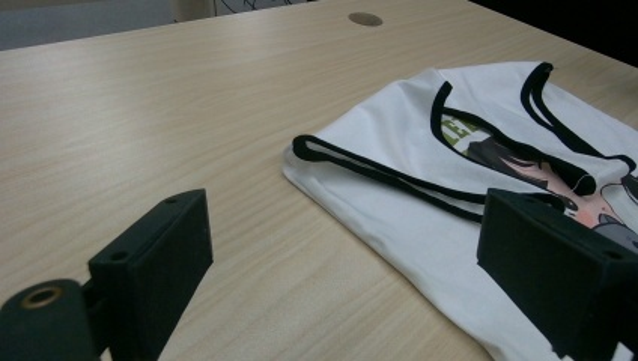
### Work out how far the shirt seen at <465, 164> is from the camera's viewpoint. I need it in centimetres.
25.5 cm

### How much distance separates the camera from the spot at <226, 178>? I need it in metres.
0.225 m

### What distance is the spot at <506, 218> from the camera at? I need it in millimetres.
87 mm

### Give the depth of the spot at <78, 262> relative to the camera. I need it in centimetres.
17.2 cm

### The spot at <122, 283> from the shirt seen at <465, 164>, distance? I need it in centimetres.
24.8 cm

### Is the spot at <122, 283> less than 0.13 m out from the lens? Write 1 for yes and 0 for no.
1

